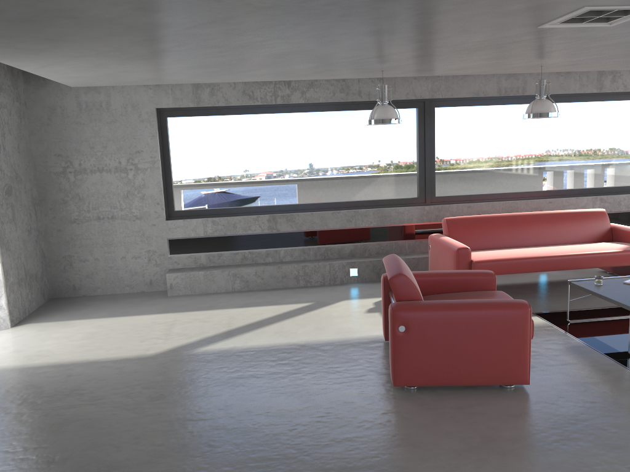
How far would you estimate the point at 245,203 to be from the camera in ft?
25.0

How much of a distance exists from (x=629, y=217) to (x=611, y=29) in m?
4.93

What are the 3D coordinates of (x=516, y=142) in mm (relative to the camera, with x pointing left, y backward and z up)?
(-2926, -7924, 1354)

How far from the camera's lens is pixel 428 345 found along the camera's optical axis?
4.06m

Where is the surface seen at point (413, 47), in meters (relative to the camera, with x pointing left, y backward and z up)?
(-0.81, -4.49, 1.55)

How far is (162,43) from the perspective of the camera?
3.86 m

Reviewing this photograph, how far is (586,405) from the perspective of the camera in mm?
3824

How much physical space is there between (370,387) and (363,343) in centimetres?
95

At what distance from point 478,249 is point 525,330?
3.09 meters

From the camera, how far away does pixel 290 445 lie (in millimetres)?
3476

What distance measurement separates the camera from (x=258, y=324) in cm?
589

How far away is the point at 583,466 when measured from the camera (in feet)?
10.2

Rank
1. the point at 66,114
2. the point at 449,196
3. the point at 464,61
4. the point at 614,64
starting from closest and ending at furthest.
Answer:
the point at 464,61 < the point at 614,64 < the point at 66,114 < the point at 449,196

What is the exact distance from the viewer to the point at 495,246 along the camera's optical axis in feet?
23.0

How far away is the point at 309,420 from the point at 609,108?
6838 millimetres

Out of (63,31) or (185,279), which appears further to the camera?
(185,279)

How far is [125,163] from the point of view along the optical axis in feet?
23.7

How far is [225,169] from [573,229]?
4707 millimetres

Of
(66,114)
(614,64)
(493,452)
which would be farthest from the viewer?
(66,114)

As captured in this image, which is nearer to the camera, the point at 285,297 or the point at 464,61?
the point at 464,61

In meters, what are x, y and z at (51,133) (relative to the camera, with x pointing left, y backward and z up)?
(3.40, -7.05, 1.32)

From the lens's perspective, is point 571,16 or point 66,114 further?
point 66,114

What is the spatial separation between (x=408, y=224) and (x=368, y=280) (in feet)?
3.35
